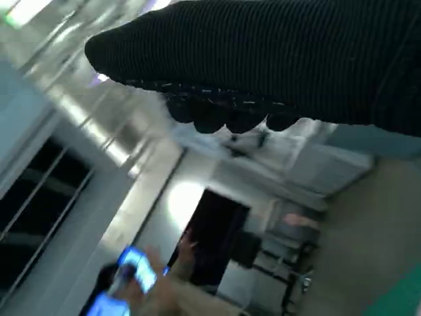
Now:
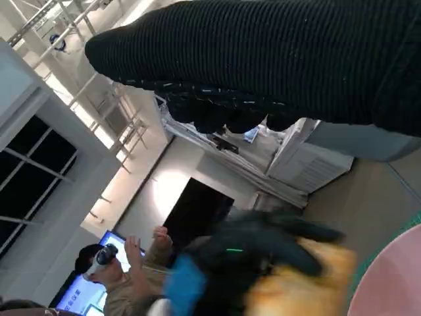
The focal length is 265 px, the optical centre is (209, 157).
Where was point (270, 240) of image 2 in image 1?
moved
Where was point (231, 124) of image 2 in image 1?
on the gripper
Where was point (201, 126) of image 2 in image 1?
on the gripper
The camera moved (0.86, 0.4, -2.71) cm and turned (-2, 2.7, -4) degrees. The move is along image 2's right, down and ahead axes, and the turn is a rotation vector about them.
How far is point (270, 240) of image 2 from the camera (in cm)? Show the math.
Same point in image 1: it moved, so can't triangulate
Depth by eye ≈ 15.9 cm
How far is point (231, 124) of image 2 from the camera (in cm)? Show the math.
Same point in image 1: it moves with the camera, so can't triangulate
Depth by eye ≈ 15.2 cm
